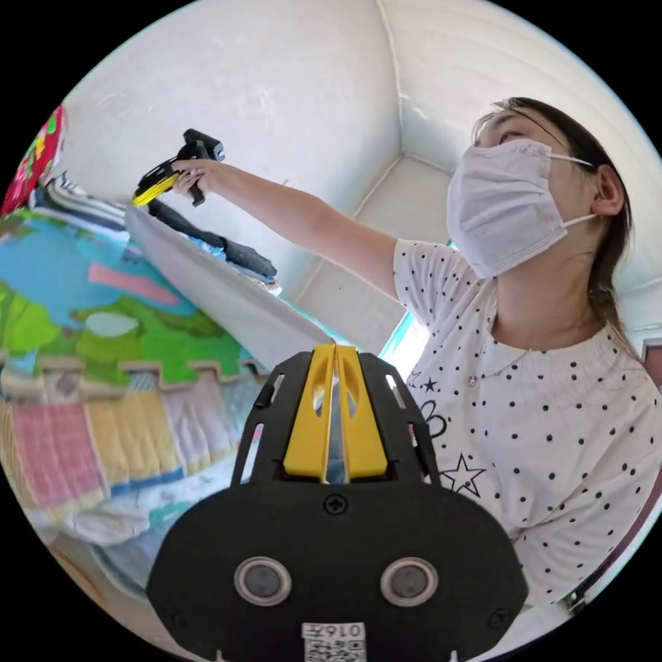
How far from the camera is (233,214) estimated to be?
107.8cm

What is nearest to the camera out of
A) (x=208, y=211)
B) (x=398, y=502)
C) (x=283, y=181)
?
(x=398, y=502)

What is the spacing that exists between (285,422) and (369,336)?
6.670 feet

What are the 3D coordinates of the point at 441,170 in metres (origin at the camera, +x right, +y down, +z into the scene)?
(1.329, -2.025, 1.874)

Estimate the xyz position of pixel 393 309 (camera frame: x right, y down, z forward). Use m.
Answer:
(0.619, -0.224, 1.997)

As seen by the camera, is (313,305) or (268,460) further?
(313,305)

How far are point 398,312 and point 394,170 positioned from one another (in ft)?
6.074

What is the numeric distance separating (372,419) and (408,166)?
9.929 ft

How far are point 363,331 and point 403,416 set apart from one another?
2031mm

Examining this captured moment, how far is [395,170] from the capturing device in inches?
81.13

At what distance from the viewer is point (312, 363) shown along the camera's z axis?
0.105m

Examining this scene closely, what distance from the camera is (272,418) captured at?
74 millimetres

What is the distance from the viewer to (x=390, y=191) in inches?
81.72

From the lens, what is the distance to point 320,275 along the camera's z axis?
2.253m

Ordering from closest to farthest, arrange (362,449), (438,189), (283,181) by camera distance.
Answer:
(362,449) < (283,181) < (438,189)

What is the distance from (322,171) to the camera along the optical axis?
139.7 centimetres

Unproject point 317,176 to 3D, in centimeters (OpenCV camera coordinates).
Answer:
(-12.0, -124.4, 140.1)

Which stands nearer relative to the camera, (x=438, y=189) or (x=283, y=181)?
(x=283, y=181)

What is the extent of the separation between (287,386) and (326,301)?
214.8cm

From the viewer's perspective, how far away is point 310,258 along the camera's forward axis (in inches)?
81.88

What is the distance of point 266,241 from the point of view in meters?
1.460

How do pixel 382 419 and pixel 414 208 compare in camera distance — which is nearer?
pixel 382 419

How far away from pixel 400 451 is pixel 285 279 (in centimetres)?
200.3
